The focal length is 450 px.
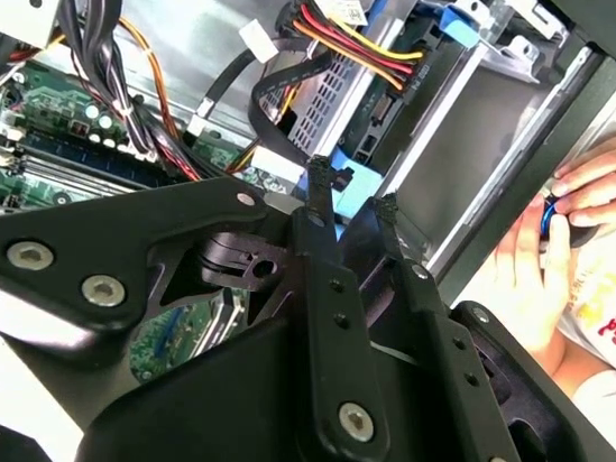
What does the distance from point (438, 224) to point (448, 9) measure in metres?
0.129

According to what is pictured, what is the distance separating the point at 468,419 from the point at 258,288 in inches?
2.27

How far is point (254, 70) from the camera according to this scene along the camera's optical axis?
0.319m

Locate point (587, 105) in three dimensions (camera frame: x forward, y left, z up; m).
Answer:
(0.205, -0.130, 0.058)

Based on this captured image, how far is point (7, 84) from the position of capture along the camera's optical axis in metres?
0.264

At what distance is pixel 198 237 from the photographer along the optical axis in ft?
0.309

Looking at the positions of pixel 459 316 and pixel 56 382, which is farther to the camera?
pixel 459 316

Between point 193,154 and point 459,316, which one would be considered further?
point 193,154

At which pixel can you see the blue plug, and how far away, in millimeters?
(355,183), 210 millimeters

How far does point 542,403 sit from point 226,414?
2.77 inches

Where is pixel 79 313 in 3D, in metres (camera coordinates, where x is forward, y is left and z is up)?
(0.062, 0.032, -0.012)

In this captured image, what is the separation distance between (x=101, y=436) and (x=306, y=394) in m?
0.028

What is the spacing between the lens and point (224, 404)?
0.212 ft

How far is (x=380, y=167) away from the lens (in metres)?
0.215

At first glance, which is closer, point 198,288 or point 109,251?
point 109,251

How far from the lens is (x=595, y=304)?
68.8 cm

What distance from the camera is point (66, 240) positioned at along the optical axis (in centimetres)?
7.2

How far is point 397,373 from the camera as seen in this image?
0.281ft
